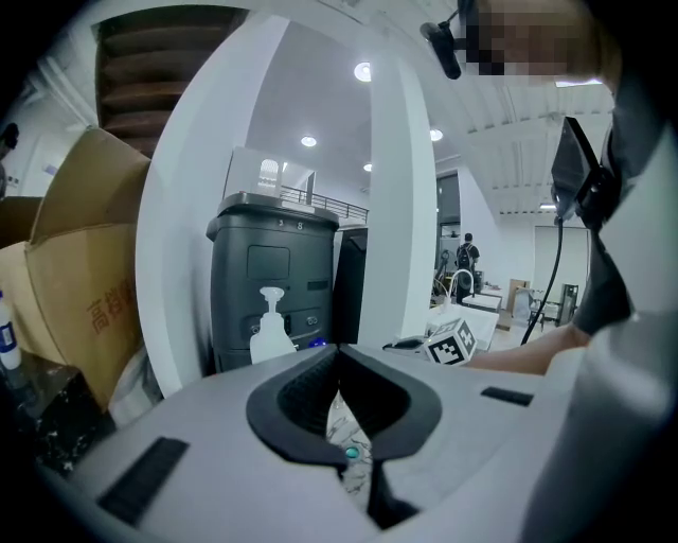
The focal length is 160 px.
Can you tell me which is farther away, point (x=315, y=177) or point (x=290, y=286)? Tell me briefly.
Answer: Looks like point (x=315, y=177).
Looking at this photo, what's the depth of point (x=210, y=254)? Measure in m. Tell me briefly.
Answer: Roughly 0.99 m from the viewpoint.
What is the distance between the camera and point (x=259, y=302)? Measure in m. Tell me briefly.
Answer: Looks like 0.56 m.
